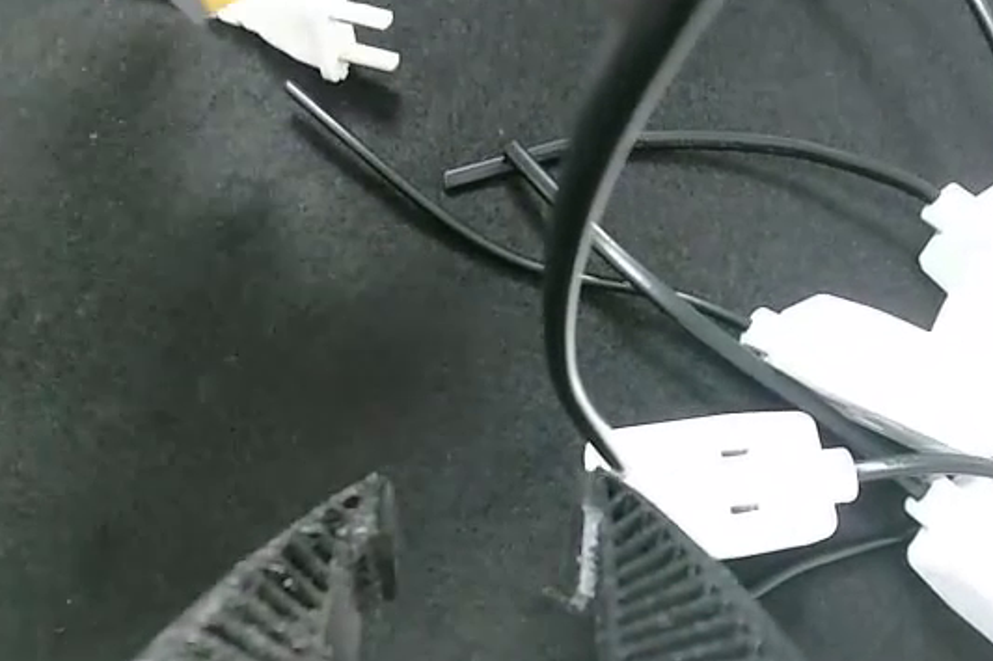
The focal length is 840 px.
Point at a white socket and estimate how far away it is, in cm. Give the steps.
Position in the image: (748, 486)
Edge pixels: (732, 415), (750, 555)
Apparent span = sqrt((750 - 732)**2 + (555 - 415)**2) = 141 px
True span ~ 2.9 cm
Distance from the camera = focal length * true span / apparent span = 840 * 2.9 / 141 = 17.3 cm
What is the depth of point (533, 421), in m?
0.198
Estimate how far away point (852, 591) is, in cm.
19.4
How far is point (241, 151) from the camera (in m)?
0.211
